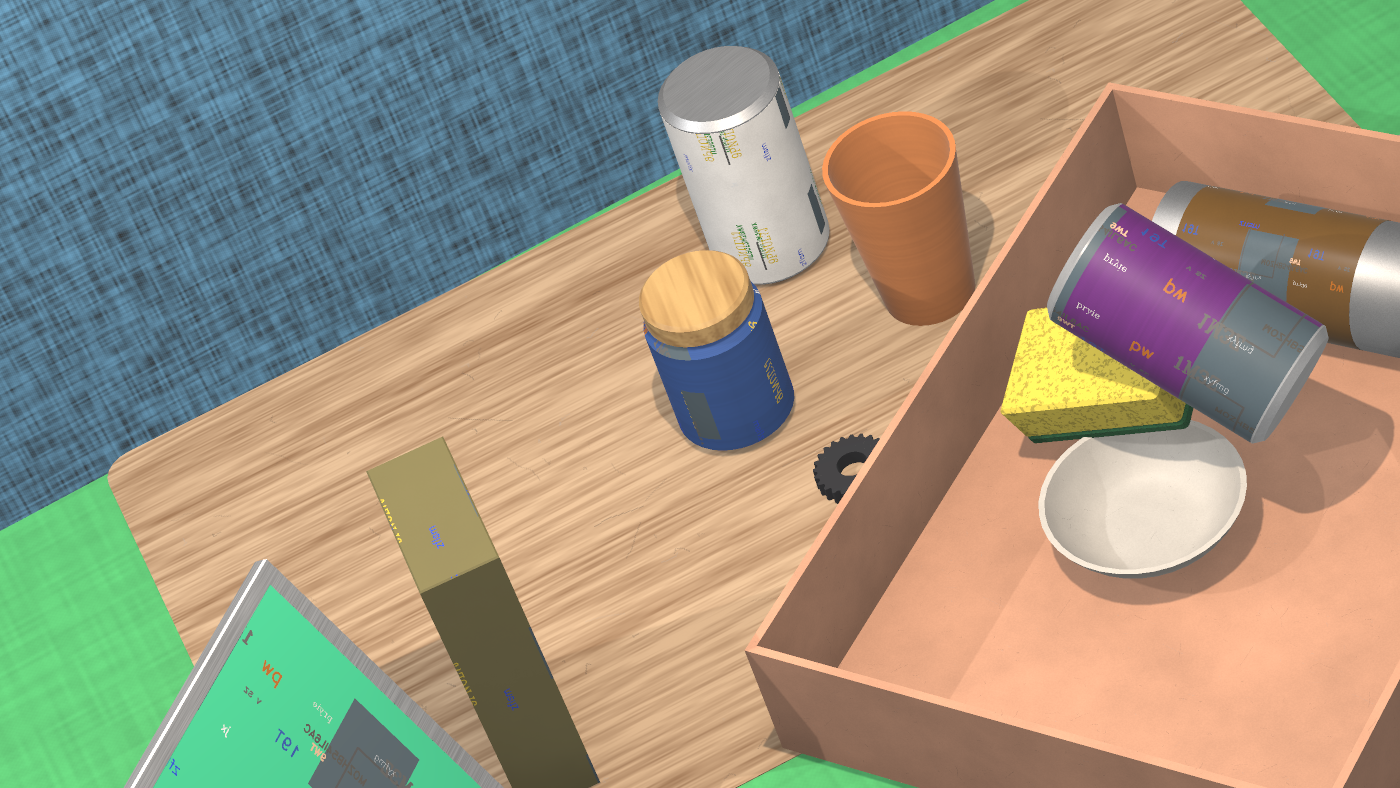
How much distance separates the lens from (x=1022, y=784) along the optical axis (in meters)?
1.829

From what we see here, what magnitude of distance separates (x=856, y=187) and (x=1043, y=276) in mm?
111

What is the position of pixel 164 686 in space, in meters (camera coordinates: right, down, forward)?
(-0.278, 0.152, 2.056)

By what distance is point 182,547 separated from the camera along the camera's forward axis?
6.964 feet

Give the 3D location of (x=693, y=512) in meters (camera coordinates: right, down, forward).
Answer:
(-0.003, 0.061, 2.043)

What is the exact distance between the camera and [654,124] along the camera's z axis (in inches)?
98.62

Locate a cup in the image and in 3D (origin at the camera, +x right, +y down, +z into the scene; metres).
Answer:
(905, 212), at (0.105, -0.093, 2.021)

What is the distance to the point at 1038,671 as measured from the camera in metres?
1.907

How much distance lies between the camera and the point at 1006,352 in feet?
6.649

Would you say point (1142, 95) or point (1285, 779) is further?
point (1142, 95)

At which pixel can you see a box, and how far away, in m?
(480, 619), 1.836 m

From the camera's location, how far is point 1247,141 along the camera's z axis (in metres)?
2.045

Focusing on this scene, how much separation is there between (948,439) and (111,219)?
2.030 feet

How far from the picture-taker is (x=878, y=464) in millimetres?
1934

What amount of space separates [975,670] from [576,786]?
0.202m

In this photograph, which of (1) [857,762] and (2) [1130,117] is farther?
(2) [1130,117]

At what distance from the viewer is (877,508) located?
194.2 cm

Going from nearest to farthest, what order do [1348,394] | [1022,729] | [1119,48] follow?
[1022,729], [1348,394], [1119,48]

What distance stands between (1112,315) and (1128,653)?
0.535ft
